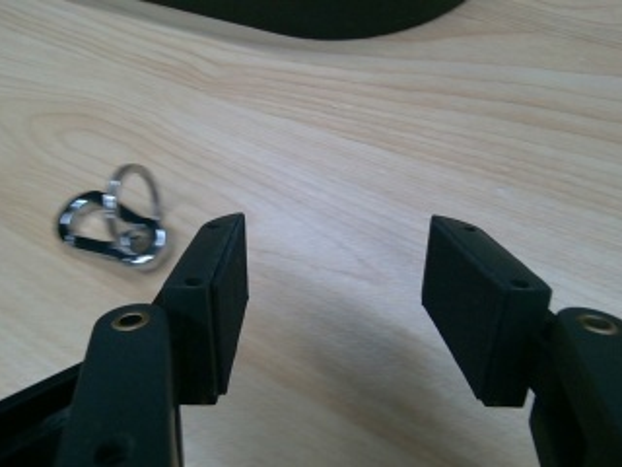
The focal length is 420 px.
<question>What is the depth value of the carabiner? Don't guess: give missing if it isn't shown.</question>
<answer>0.148 m</answer>
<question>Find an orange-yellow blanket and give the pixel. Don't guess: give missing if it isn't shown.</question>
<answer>missing</answer>
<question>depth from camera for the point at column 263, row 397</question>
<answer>0.119 m</answer>
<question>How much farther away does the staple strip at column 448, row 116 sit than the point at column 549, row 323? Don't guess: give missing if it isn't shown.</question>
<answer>missing</answer>
